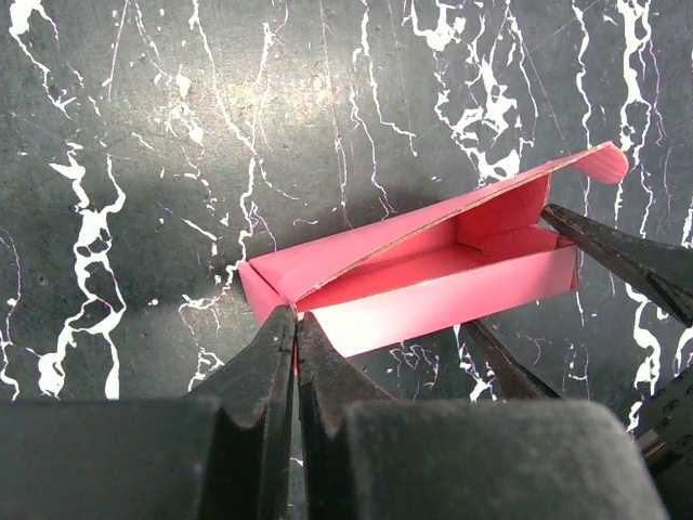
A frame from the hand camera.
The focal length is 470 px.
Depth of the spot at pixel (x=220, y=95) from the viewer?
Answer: 21.1 cm from the camera.
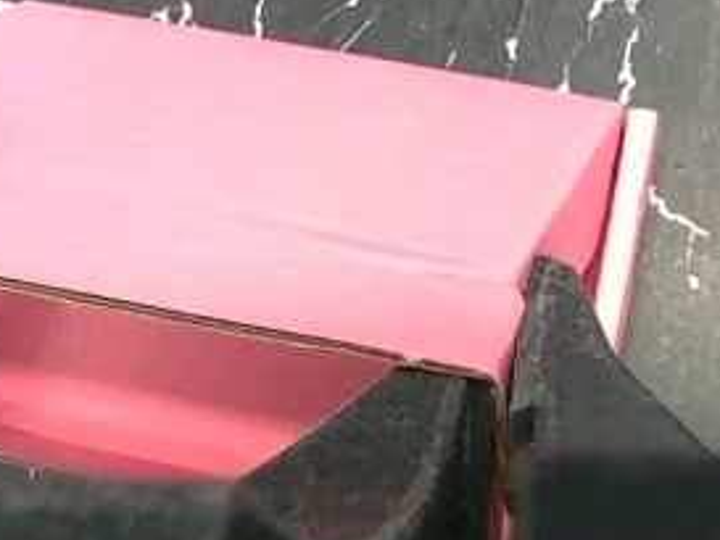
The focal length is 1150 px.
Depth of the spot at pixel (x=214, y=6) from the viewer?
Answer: 24.5 cm from the camera.
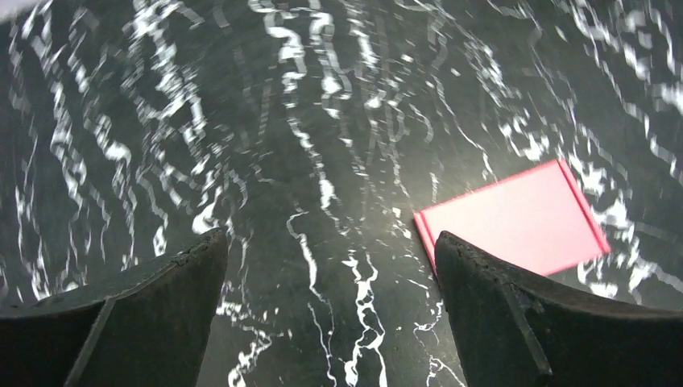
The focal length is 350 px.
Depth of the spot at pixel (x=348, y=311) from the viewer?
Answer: 31.0 cm from the camera.
